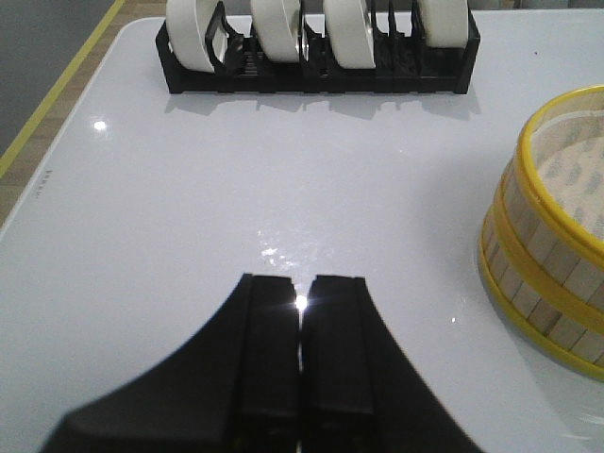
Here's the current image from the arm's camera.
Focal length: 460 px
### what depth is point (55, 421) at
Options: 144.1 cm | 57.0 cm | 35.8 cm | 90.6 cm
35.8 cm

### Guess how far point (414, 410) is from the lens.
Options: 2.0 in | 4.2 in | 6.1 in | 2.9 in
2.9 in

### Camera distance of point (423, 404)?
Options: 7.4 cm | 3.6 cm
7.4 cm

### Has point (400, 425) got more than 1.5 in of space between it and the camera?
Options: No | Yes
Yes

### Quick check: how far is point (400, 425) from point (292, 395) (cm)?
1.8 cm

